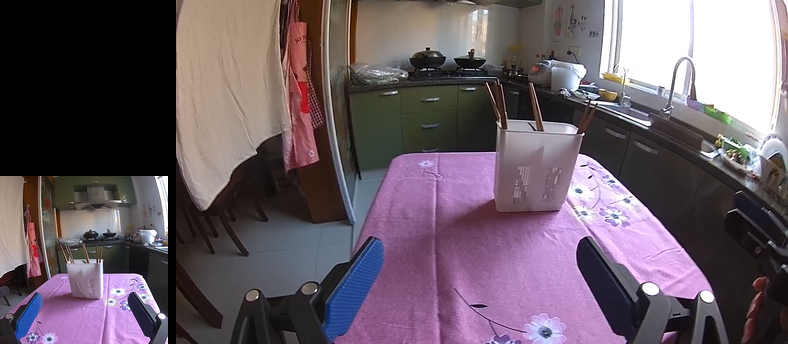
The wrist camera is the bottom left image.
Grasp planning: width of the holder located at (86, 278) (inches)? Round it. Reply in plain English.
In reality, the holder located at (86, 278) is 5 in wide.

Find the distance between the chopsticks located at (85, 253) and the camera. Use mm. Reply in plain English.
From where the picture was taken, the chopsticks located at (85, 253) is about 437 mm away.

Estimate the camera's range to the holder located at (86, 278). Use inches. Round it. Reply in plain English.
The holder located at (86, 278) lies at roughly 16 in from the camera.

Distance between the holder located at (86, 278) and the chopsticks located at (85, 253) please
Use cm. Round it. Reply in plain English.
The chopsticks located at (85, 253) lies at a distance from the holder located at (86, 278) of about 10 cm.

